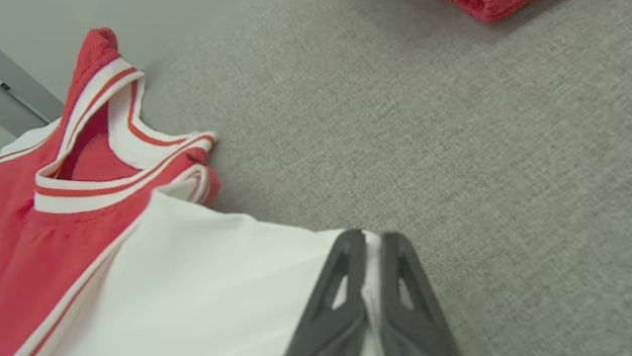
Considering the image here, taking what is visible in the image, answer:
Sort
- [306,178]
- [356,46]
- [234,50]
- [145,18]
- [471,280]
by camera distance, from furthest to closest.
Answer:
[145,18] > [234,50] > [356,46] > [306,178] > [471,280]

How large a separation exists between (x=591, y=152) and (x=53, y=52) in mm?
677

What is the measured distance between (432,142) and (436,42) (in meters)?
0.052

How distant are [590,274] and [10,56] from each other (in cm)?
70.8

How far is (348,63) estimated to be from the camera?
0.695ft

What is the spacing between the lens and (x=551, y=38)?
0.521ft

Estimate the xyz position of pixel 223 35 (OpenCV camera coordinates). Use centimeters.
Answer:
(-5.5, -8.6, 31.4)

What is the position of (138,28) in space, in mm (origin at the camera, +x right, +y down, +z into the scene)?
(-225, -189, 662)

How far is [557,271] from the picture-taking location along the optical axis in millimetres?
109

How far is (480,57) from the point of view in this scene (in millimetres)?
171

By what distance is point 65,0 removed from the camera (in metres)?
0.624

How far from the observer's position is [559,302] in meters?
0.105

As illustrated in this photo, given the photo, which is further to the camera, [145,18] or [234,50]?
[145,18]

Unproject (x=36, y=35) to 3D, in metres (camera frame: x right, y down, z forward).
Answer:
(-0.338, -0.172, 0.635)

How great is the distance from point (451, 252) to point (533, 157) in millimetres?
35

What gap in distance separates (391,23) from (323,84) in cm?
4.0

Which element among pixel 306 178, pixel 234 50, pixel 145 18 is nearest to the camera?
pixel 306 178

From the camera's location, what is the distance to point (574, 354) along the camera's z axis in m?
0.097

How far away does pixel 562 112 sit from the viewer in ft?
0.451

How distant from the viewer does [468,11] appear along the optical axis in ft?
0.604

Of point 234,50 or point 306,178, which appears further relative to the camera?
point 234,50

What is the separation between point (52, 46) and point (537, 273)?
680 millimetres

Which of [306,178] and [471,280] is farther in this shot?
[306,178]
